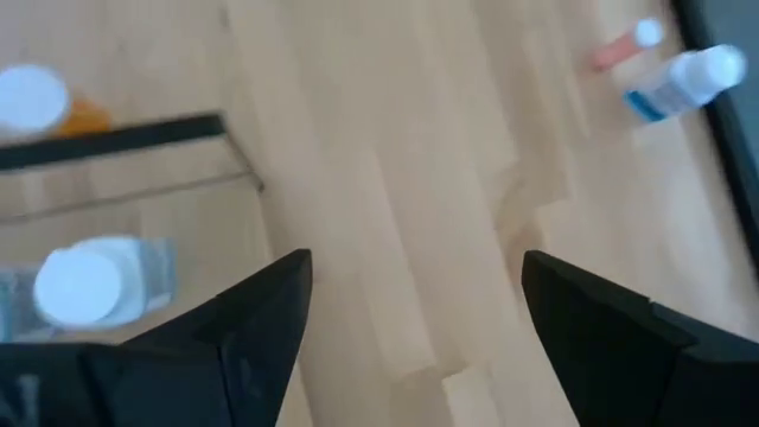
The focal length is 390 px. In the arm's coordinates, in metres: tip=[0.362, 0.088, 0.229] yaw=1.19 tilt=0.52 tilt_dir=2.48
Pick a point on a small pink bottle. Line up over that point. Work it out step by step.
Small pink bottle: pixel (644, 36)
Spot straight below the gripper: (345, 268)
Error right in the picture ≈ 0.269 m
Error up in the picture ≈ 0.215 m
Picture right, in the arm's axes = (cos(yaw), sin(yaw)) = (cos(1.19), sin(1.19)) = (0.372, 0.928)
Picture up, in the arm's axes = (-sin(yaw), cos(yaw)) = (-0.928, 0.372)
Move = error right × picture right + error up × picture up = 0.269 × (0.372, 0.928) + 0.215 × (-0.928, 0.372) = (-0.099, 0.330) m
Goal = tip + move = (0.362, 0.088) + (-0.099, 0.330) = (0.263, 0.418) m
Length of the move = √((-0.099)² + 0.330²) = 0.345 m
Lined up already (within 0.02 m)? 0.345 ≥ 0.02, so no
